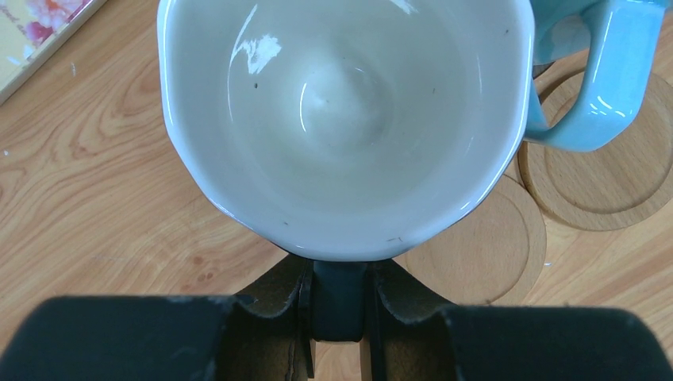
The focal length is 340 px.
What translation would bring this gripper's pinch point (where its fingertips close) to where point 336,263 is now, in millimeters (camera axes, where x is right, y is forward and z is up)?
(0, -59, -1)

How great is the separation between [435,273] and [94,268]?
20.3cm

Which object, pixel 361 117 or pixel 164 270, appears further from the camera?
pixel 164 270

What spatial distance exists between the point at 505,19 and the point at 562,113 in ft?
0.439

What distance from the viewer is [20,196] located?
20.0 centimetres

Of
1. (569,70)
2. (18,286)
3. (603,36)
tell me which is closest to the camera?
(603,36)

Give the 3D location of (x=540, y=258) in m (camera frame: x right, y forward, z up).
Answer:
(0.112, 0.192, -0.036)

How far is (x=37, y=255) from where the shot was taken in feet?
0.668

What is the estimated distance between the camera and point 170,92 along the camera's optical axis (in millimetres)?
76

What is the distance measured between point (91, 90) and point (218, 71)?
151mm

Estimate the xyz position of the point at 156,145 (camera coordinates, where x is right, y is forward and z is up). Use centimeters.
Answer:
(-10.7, 19.5, 2.8)

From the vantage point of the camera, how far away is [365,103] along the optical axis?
124 mm

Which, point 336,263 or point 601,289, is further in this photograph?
point 601,289

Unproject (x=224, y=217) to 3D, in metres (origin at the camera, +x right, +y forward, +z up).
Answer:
(-0.069, 0.199, -0.014)

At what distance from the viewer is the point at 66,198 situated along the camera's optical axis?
0.200 metres

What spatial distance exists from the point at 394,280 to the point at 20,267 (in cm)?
23.9

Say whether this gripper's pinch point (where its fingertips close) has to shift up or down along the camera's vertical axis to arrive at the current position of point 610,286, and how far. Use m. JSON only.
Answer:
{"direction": "down", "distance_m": 0.036}

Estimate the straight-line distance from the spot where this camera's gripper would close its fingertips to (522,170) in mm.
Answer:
114

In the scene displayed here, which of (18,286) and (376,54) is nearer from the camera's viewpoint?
(376,54)

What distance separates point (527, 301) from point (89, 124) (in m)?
0.274

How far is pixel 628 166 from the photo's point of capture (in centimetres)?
18.7

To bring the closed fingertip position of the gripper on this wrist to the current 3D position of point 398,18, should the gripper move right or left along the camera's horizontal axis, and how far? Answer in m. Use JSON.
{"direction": "right", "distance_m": 0.019}

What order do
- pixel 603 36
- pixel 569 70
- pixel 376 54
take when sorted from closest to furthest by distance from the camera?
1. pixel 603 36
2. pixel 376 54
3. pixel 569 70

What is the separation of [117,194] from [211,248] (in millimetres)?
63

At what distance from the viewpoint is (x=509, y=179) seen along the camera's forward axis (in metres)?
0.190

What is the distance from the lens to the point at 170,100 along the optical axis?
0.075 m

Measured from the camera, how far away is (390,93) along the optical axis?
0.121m
